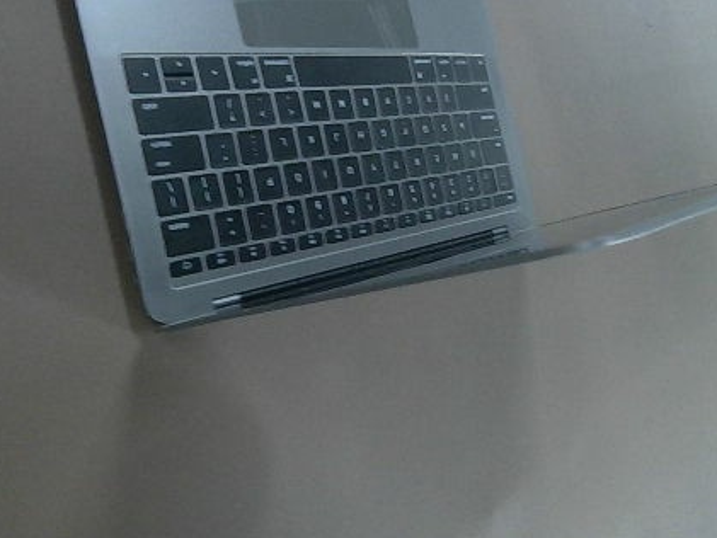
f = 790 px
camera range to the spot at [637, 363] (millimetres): 636
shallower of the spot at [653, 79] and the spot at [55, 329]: spot at [55, 329]
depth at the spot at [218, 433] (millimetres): 357
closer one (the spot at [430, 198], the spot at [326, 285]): spot at [326, 285]
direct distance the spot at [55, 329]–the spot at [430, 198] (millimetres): 239
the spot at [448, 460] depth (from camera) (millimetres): 463
